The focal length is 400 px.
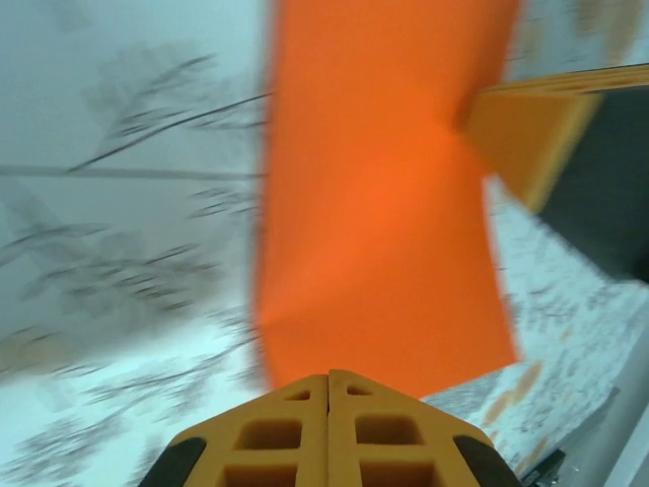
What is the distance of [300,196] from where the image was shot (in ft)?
0.350

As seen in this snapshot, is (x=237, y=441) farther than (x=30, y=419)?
No

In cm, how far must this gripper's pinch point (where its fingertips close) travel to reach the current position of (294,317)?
3.1

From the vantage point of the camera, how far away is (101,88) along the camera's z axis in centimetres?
7.2

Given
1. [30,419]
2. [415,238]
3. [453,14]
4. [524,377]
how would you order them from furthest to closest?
[524,377] > [415,238] > [453,14] > [30,419]

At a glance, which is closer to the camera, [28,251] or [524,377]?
[28,251]

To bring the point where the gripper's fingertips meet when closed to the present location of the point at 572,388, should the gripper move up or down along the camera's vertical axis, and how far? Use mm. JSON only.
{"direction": "down", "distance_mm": 116}

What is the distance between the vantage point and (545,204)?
4.55 inches

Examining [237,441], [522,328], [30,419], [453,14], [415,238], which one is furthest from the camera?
[522,328]

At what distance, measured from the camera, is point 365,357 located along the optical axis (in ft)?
0.435

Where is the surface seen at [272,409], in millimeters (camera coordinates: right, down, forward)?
(-9, 30, 73)

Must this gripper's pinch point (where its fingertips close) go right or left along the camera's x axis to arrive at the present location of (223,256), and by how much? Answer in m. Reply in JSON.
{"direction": "left", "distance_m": 0.026}

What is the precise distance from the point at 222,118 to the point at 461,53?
0.264ft

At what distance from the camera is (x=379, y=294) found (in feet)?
0.441

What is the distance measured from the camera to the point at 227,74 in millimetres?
84

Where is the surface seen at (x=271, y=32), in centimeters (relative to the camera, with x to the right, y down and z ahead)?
(-1.1, -4.6, 8.7)

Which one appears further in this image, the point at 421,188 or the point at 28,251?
the point at 421,188

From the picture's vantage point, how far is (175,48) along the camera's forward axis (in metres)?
0.077

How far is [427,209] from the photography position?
0.138 m

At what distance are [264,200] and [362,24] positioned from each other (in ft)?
0.163

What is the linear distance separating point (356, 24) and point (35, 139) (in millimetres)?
74

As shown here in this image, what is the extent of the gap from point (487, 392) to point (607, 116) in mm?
204

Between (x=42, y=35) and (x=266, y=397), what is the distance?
0.074 m

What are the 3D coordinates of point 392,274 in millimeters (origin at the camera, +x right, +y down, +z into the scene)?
(25, 10, 136)

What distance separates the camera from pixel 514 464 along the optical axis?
0.385 m

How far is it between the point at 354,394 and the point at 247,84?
70mm

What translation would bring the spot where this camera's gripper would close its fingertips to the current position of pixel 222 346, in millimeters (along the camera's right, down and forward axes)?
(-29, -6, 17)
